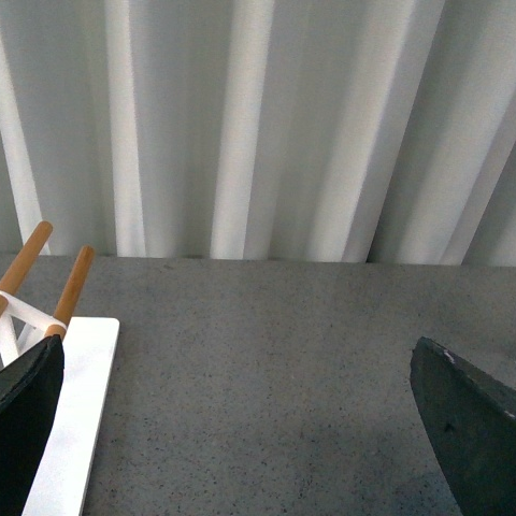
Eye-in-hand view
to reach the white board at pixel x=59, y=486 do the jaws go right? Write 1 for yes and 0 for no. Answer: 0
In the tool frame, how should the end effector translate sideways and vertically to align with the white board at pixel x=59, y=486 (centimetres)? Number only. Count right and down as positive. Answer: [-11.6, 25.4]
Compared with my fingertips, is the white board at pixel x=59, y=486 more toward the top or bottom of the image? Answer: bottom
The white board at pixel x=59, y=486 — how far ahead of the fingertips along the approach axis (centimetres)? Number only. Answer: 12.9
